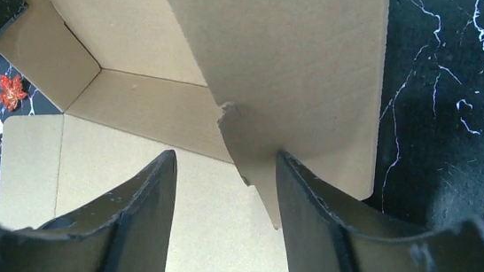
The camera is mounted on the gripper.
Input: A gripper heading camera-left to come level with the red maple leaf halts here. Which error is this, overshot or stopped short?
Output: stopped short
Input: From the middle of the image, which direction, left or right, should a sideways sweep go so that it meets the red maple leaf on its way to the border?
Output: left
